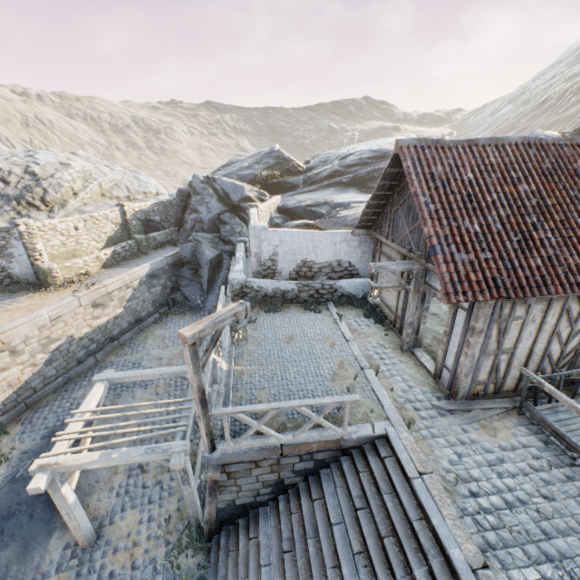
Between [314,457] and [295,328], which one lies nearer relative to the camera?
[314,457]

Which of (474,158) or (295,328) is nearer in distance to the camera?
(474,158)

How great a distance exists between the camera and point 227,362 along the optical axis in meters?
8.89

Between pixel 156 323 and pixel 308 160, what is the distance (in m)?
22.6

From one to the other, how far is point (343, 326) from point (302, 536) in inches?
240

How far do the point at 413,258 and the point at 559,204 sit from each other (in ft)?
11.3

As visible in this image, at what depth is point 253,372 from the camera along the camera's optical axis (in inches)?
334

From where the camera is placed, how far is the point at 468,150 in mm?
7457

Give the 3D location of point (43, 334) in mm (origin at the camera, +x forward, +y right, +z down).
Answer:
(11945, -10172, 1848)

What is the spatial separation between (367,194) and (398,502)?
19.7 m

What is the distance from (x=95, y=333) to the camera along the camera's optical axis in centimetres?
1423

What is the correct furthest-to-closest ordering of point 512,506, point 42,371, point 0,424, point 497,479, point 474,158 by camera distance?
1. point 42,371
2. point 0,424
3. point 474,158
4. point 497,479
5. point 512,506

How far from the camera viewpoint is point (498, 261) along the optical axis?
6.23 meters

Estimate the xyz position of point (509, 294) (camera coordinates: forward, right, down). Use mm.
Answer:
(5973, 4526, 84)

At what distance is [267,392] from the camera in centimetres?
772

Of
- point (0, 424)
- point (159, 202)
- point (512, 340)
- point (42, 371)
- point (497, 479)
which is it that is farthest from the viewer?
point (159, 202)

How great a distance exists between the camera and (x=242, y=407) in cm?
575

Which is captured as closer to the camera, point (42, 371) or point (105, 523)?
point (105, 523)

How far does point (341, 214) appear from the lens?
16.6 metres

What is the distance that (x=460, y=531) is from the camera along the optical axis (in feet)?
15.6

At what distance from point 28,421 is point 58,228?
949 cm

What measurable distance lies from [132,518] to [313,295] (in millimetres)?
9143

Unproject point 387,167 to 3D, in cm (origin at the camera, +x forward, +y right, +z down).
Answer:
(803, 270, -340)
